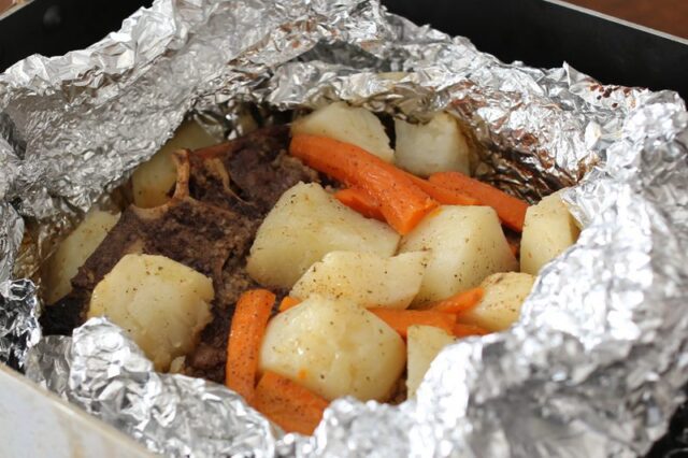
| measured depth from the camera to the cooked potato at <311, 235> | 64.7 centimetres |
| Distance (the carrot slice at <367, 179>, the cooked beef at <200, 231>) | 8.6 centimetres |
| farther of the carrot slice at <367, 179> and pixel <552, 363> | The carrot slice at <367, 179> |
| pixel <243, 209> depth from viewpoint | 68.4 centimetres |
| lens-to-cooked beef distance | 66.1 centimetres |
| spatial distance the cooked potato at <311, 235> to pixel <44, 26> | 24.4 centimetres |
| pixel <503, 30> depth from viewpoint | 78.6 centimetres |
